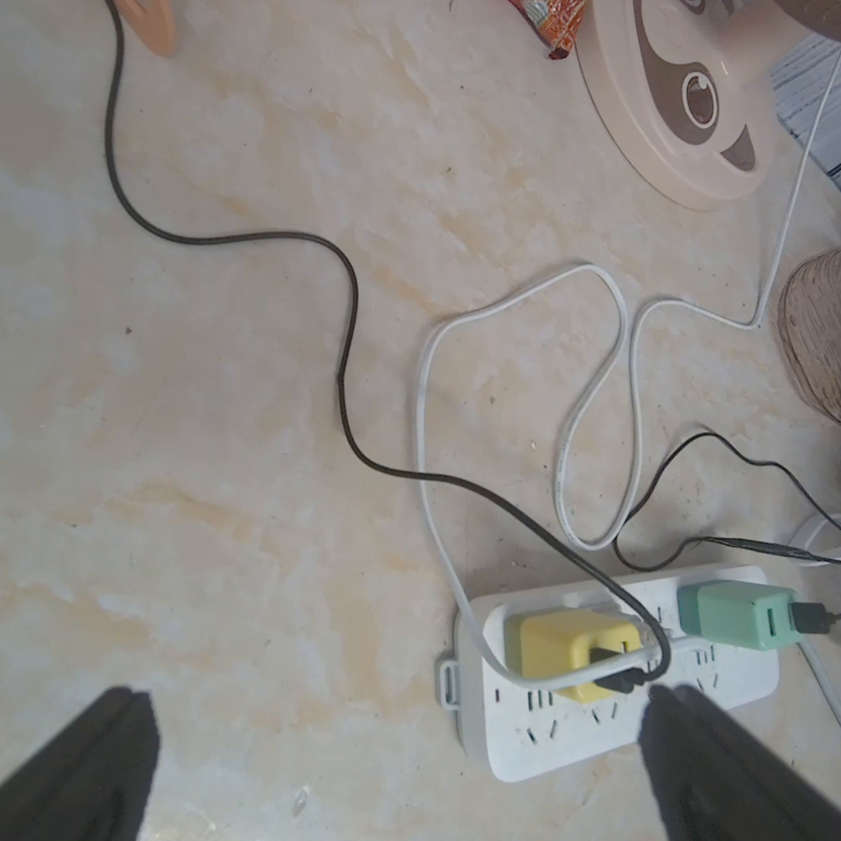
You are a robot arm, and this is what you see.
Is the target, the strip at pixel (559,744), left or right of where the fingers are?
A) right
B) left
A)
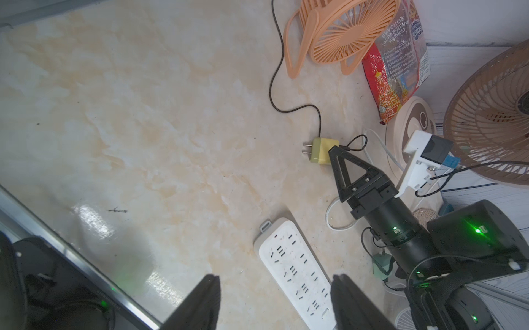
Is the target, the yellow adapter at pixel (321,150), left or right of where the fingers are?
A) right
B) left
A)
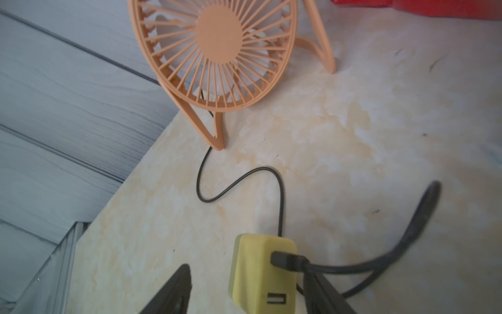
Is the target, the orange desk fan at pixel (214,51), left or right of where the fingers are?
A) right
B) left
B)
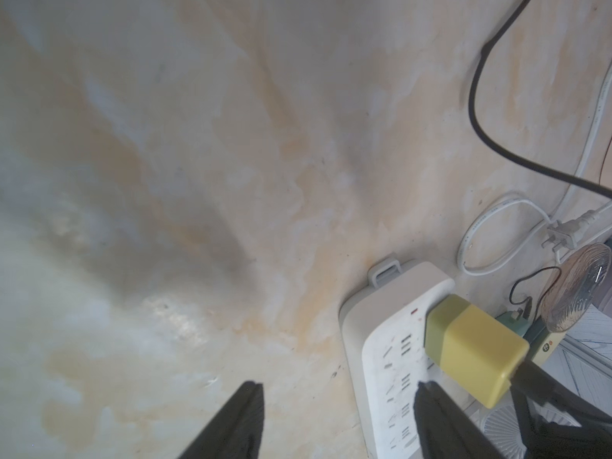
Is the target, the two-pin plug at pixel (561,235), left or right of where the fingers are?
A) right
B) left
A)
